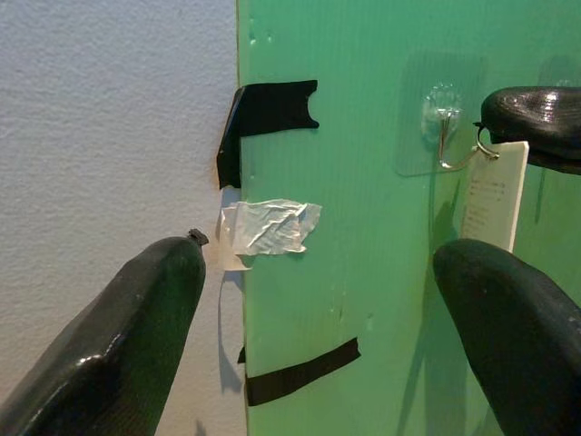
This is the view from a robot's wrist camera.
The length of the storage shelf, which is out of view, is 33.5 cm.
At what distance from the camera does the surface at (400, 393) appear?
Around 260 millimeters.

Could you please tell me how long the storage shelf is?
33.5 cm

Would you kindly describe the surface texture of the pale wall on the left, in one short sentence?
The wall has a slightly bumpy, uneven texture.

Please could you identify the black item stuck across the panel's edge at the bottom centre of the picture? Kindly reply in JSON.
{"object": "strip of black tape"}

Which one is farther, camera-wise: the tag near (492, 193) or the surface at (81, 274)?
The tag near (492, 193).

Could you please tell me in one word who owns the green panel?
Unknown

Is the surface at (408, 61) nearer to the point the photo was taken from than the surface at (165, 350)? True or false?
False.

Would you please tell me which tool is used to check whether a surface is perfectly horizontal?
A spirit level

